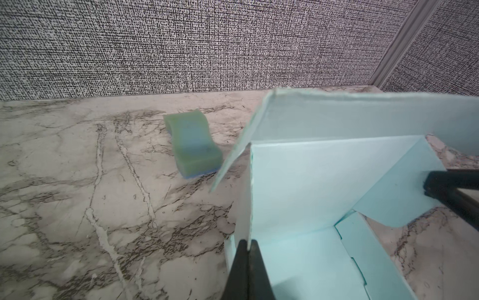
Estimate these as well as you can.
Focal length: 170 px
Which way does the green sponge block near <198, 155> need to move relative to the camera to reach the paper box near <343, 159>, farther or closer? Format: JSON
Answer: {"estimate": "closer"}
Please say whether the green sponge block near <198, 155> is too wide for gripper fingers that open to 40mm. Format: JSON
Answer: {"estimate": true}
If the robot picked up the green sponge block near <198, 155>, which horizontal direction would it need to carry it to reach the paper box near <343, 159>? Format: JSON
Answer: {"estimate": "right"}
